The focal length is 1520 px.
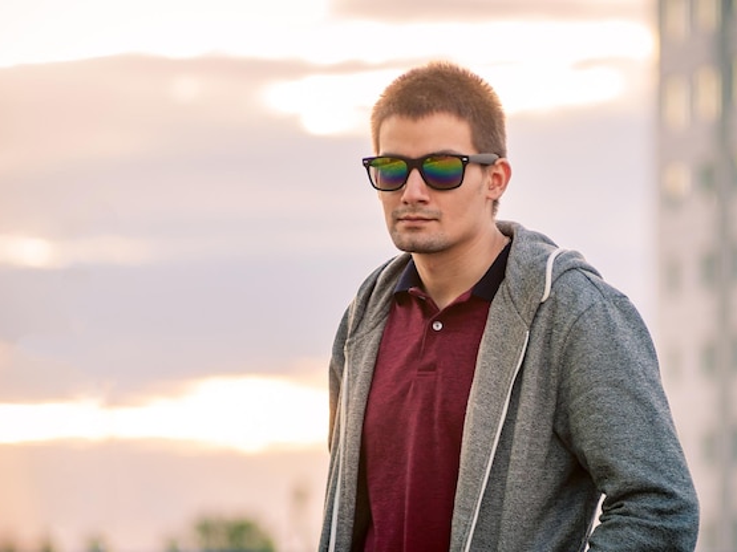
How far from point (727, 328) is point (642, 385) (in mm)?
73062

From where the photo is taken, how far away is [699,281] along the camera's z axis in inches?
3013

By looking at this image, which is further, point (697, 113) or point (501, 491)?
point (697, 113)

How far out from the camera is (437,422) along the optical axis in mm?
3368

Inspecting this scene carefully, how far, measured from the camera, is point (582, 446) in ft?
10.5

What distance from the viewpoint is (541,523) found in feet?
10.6

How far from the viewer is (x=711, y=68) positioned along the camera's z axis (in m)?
78.3

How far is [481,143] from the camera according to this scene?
3491 millimetres

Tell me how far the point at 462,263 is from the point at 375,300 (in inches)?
13.6

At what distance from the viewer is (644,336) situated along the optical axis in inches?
129

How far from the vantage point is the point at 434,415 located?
133 inches

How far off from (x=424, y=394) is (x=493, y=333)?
0.21 metres

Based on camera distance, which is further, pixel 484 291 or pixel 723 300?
pixel 723 300

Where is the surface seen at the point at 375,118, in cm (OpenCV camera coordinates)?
(2, -37, 358)

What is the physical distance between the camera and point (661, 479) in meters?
3.16

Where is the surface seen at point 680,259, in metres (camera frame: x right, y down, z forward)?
(16.08, -0.86, 78.29)

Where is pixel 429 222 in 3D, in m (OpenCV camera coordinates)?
(0.14, -0.12, 3.43)

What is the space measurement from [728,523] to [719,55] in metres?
23.7

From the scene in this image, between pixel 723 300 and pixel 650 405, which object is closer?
pixel 650 405

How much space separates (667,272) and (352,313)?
7707cm

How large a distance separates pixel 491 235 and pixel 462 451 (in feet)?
1.80
